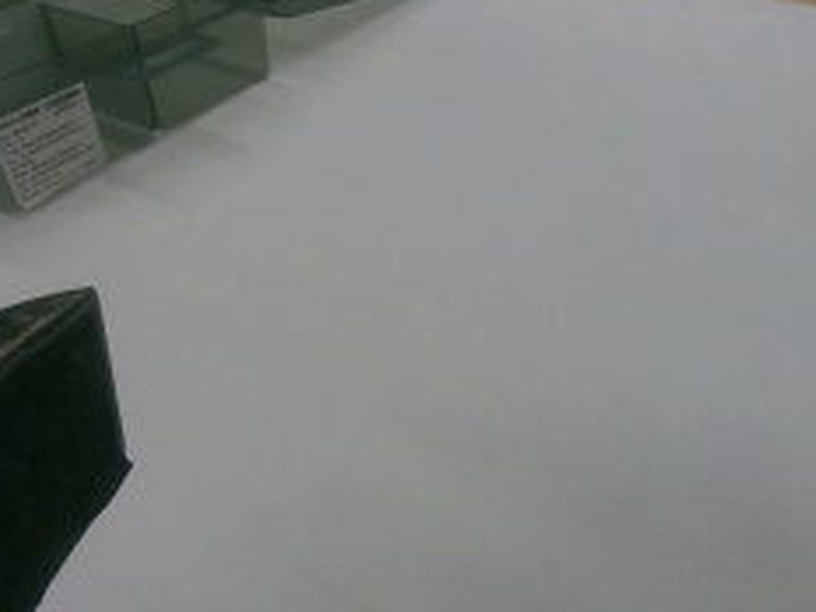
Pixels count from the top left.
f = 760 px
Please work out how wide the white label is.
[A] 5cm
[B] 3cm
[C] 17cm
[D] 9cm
B

